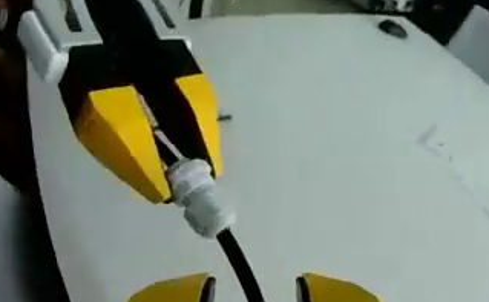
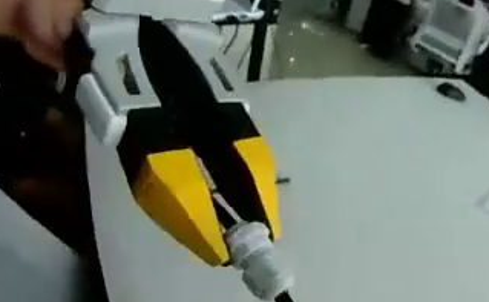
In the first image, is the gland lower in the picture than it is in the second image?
no

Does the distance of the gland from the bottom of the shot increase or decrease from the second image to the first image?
increase

